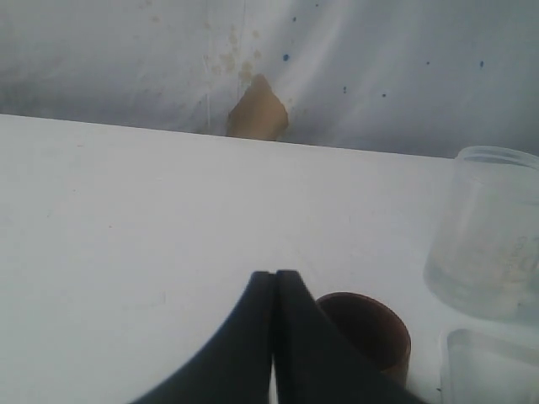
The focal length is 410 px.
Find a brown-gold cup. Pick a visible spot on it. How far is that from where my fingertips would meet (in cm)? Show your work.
Where the fingertips would meet: pixel (273, 294), depth ≈ 12.0 cm
Brown-gold cup: pixel (370, 328), depth ≈ 28.4 cm
Ahead = object depth - fingertip depth = 28.4 - 12.0 = 16.4 cm
Right of the fingertips ≈ 6.8 cm
Down from the fingertips ≈ 6.7 cm
Straight-line distance = √(ahead² + right² + down²) = √(16.4² + 6.8² + 6.7²) = 19.0 cm
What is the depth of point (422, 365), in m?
0.34
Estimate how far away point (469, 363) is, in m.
0.34
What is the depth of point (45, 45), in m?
0.71
